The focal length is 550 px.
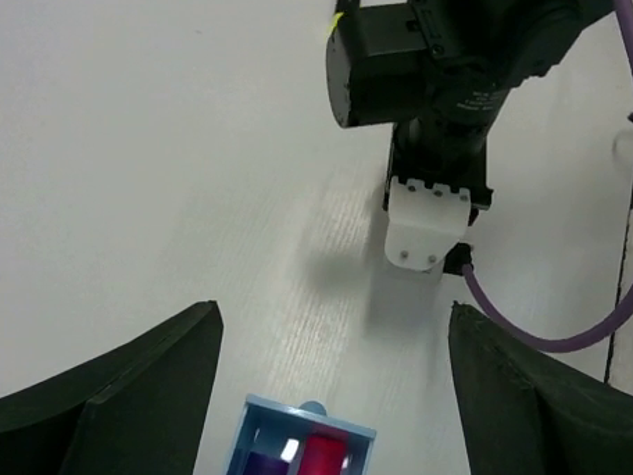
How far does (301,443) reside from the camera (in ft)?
1.142

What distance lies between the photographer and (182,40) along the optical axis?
0.583m

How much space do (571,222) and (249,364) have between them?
33.4cm

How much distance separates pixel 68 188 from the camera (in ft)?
1.676

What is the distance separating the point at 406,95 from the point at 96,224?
0.314 meters

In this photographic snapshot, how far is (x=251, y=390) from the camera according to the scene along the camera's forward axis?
0.446m

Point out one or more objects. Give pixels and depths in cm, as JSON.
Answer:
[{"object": "light blue drawer", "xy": [307, 415], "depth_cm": 29.3}, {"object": "pink-capped highlighter", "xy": [318, 464], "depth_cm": 32.9}]

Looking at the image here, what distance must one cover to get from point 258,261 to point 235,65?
21.8 cm

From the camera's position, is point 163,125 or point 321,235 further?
point 163,125

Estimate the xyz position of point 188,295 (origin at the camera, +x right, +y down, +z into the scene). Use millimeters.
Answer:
(-110, 50, 474)

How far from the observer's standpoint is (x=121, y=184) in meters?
0.515

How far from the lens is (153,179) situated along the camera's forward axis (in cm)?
51.7

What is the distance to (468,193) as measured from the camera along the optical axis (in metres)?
0.395

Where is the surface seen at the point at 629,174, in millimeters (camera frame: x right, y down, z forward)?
(324, -66, 542)

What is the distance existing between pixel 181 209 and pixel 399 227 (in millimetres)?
225

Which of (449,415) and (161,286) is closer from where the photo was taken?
(449,415)

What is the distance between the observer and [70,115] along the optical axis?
54.1cm

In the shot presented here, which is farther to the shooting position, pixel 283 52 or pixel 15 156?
pixel 283 52
